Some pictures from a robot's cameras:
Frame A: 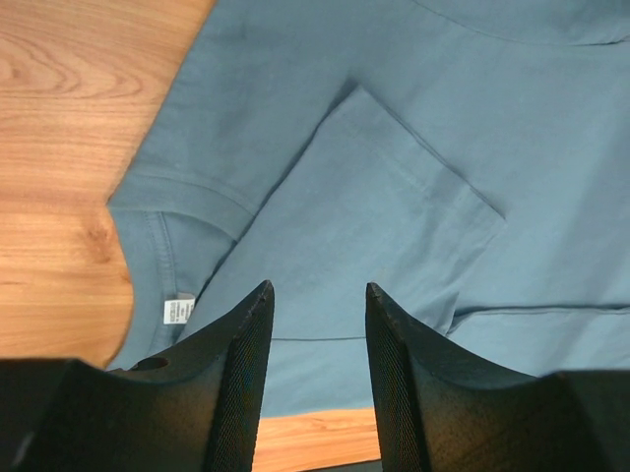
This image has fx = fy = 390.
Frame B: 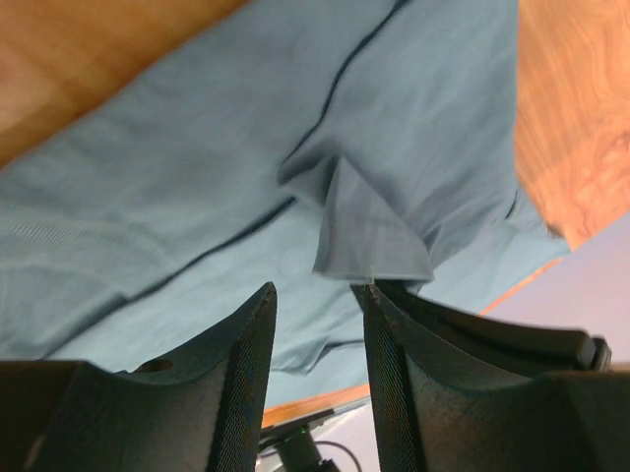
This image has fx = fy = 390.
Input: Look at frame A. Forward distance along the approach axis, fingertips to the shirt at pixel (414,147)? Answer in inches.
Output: 5.6 inches
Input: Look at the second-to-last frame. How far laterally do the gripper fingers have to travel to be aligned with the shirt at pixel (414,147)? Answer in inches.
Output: right by 2.6 inches
